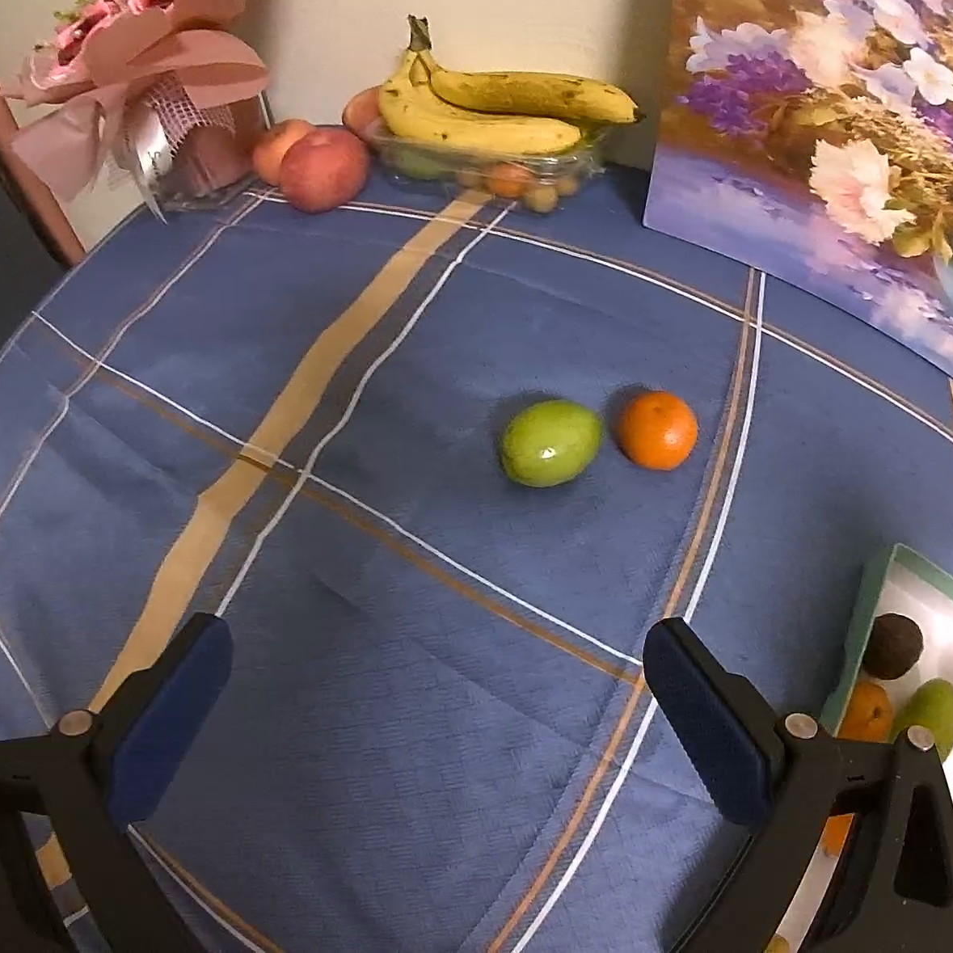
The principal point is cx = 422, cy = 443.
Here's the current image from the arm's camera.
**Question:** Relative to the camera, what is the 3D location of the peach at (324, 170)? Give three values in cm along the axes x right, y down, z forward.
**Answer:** (-8.7, -24.2, 34.0)

